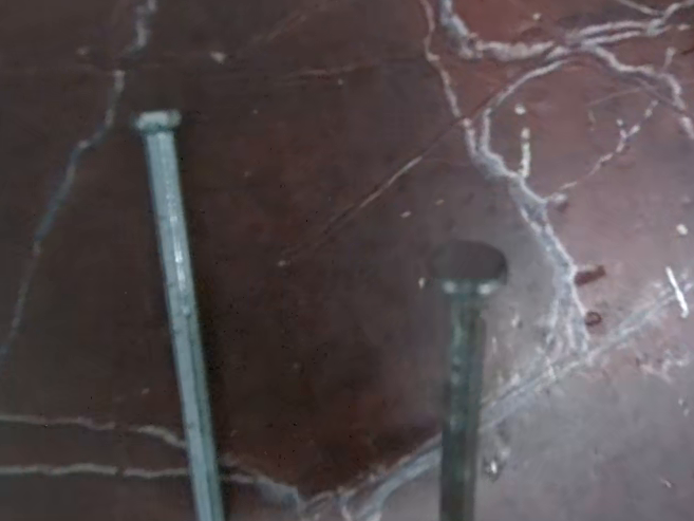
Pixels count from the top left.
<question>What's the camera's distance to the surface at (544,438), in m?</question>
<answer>Approximately 0.122 m</answer>
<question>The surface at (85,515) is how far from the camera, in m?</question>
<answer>Approximately 0.122 m</answer>
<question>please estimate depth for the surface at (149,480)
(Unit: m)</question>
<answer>Approximately 0.121 m</answer>
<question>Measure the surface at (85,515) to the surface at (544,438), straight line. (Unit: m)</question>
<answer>Approximately 0.074 m</answer>
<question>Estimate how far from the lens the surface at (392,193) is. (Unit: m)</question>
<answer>Approximately 0.109 m</answer>
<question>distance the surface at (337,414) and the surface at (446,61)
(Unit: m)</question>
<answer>Approximately 0.055 m</answer>
